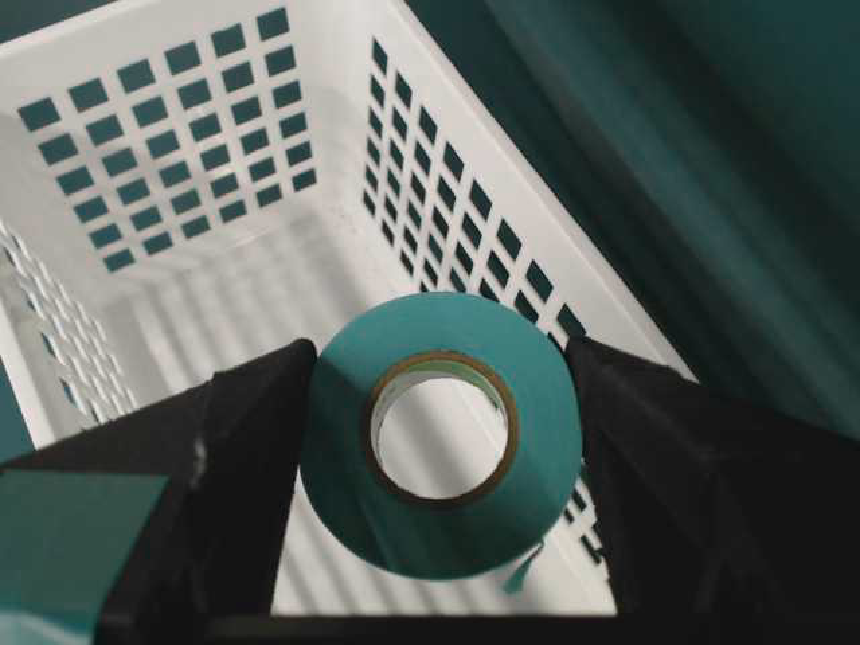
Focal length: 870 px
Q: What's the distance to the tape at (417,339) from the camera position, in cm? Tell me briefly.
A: Looking through the camera, the tape at (417,339) is about 14.8 cm away.
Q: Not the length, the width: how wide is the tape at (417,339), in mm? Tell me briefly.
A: The real width of the tape at (417,339) is roughly 44 mm.
